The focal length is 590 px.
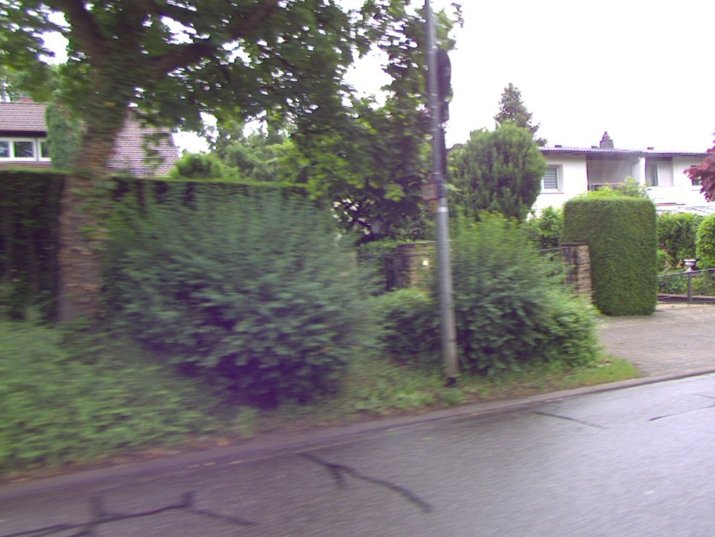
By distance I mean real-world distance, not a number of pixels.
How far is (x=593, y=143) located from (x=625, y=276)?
19336mm

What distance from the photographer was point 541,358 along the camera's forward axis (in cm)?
775

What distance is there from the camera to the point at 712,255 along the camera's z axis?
1822 cm

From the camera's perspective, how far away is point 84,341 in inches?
218

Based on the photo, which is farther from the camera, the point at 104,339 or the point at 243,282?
the point at 104,339

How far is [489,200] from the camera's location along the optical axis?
626 inches

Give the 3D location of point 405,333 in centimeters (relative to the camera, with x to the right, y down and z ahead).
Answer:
(66, 86, 828)

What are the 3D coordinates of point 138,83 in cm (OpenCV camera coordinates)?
(-226, -183, 599)

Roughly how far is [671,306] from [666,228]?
551 inches

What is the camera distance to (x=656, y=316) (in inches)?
496

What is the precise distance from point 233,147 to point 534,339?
16.8 meters

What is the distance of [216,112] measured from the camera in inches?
383

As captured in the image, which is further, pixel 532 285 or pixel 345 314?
pixel 532 285

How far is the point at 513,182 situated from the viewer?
16206 mm

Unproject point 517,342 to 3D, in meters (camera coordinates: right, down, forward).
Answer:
(2.13, 0.94, 7.87)

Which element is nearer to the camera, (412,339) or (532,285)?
(532,285)

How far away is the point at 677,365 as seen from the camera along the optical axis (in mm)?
8019

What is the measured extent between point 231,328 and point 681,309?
40.3 feet

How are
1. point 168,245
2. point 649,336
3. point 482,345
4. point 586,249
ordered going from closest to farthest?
point 168,245 → point 482,345 → point 649,336 → point 586,249

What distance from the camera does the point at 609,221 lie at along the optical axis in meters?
13.0

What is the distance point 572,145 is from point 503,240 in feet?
67.6

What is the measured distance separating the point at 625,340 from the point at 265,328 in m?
7.25

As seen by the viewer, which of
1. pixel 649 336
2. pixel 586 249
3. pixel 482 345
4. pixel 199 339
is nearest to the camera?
pixel 199 339
